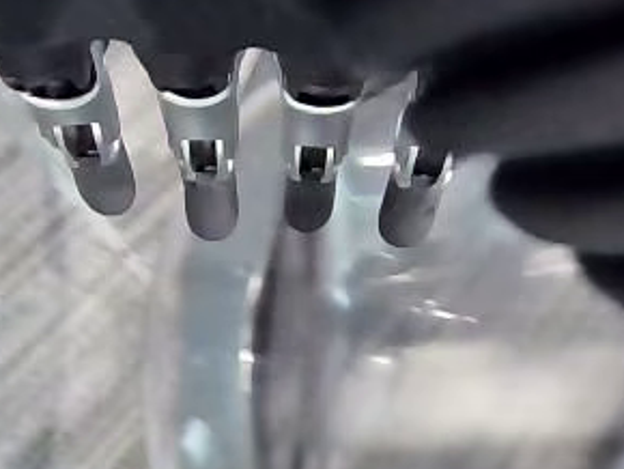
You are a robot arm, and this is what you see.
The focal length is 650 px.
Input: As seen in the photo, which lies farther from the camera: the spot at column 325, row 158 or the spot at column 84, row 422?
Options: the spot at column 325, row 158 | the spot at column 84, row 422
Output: the spot at column 84, row 422
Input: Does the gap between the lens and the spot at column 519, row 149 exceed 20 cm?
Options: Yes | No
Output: No
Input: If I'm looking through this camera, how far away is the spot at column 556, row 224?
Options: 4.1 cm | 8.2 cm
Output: 8.2 cm
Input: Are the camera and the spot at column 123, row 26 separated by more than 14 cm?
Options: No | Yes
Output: No
